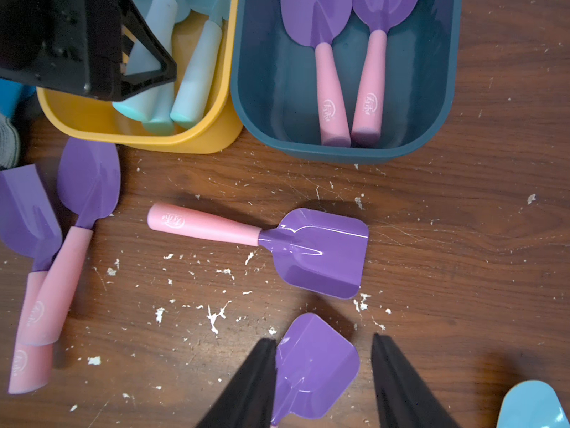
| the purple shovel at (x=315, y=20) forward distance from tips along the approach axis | 24 centimetres |
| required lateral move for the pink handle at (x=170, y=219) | Left |
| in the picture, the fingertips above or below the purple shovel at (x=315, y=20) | Below |
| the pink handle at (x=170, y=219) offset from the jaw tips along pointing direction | 14 centimetres |
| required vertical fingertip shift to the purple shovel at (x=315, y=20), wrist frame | 14 centimetres up |
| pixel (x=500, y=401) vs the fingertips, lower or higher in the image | Lower |
